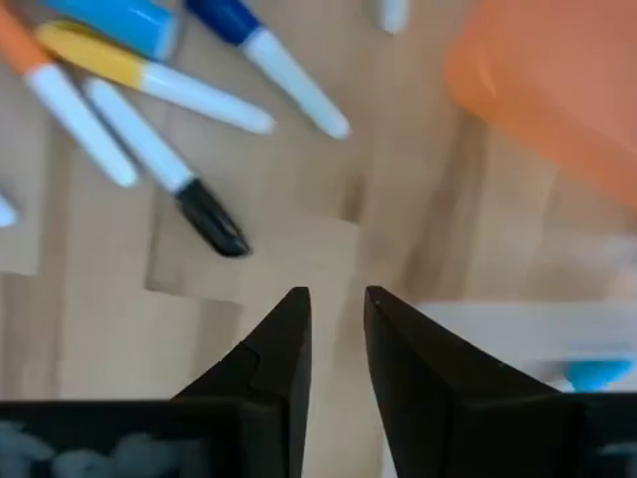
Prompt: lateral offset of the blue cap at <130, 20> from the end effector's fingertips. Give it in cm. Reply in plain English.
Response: 7.1 cm left, approximately.

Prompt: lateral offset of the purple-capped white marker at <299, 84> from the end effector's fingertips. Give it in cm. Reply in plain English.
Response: 1.3 cm left, approximately.

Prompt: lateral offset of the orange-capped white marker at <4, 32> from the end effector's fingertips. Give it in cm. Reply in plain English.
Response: 11.6 cm left, approximately.

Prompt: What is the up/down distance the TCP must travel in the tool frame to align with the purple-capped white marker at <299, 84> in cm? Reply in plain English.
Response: Target offset 5.3 cm up.

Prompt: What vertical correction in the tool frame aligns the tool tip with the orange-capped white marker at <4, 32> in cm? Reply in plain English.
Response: Nudge it 7.0 cm up.

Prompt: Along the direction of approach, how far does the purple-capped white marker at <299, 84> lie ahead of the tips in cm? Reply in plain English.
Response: Approximately 8.3 cm.

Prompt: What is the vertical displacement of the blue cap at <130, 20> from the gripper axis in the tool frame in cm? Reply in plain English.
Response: Estimate: 7.4 cm up.

